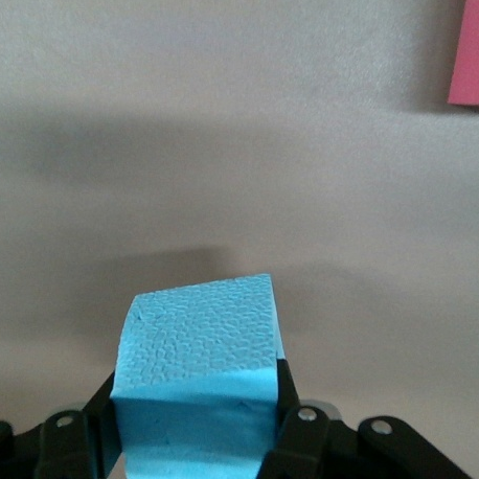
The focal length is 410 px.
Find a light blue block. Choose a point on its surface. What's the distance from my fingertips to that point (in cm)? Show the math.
Where the fingertips would meet: pixel (202, 377), depth ≈ 16.4 cm
Light blue block: pixel (196, 394), depth ≈ 12.0 cm
Forward = object depth - fingertip depth = 12.0 - 16.4 = -4.4 cm
Right of the fingertips ≈ 0.1 cm
Down from the fingertips ≈ -1.1 cm
Straight-line distance = √(forward² + right² + down²) = √((-4.4)² + 0.1² + (-1.1)²) = 4.5 cm
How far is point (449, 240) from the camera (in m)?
0.210
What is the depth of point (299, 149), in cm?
20.3
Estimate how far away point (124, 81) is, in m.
0.201
